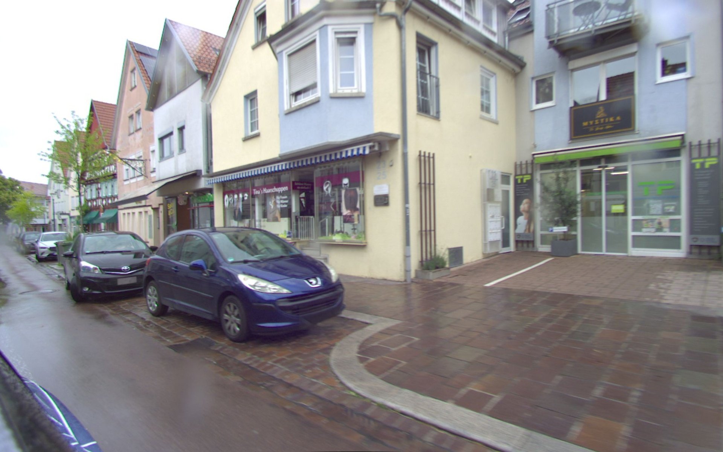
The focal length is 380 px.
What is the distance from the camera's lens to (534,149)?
487 inches

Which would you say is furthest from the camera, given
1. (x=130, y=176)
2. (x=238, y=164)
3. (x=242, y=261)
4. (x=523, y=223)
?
(x=130, y=176)

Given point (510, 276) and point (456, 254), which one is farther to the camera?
point (456, 254)

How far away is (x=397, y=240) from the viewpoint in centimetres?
860

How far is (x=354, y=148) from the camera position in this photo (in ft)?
30.4

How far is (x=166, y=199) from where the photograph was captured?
21354 millimetres

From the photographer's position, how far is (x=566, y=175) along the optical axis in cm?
1113

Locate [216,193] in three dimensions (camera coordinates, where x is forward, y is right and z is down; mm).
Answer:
(15175, -5630, -1251)

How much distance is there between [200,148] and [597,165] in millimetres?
14858

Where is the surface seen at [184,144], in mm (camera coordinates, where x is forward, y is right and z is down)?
(18027, -8228, -3745)

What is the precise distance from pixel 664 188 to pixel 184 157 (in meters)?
18.1

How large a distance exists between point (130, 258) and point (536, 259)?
10353mm

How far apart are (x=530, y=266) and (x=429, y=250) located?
9.79 ft

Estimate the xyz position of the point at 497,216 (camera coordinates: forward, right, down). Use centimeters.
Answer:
(1126, 423, -25)

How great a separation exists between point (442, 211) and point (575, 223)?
4375mm

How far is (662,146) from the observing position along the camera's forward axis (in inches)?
386

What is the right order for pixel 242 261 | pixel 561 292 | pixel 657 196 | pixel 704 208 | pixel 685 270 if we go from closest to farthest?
pixel 242 261 → pixel 561 292 → pixel 685 270 → pixel 704 208 → pixel 657 196

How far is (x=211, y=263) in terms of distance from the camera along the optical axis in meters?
5.39

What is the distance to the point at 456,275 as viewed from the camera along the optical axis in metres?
8.96

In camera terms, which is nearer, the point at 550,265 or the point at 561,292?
the point at 561,292

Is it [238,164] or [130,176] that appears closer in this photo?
[238,164]

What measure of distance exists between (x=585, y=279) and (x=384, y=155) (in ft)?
16.3

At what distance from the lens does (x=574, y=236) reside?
1138 centimetres
